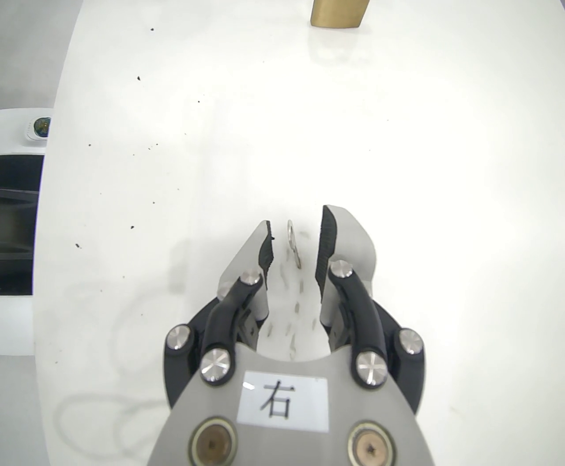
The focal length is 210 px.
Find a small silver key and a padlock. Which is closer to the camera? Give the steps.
Small silver key: at (294, 247), depth ~ 14.5 cm
Padlock: at (338, 12), depth ~ 16.6 cm
Depths: 14.5 < 16.6
Closer to the camera: small silver key
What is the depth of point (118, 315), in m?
0.13
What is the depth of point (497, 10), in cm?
19.8
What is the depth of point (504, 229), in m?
0.16
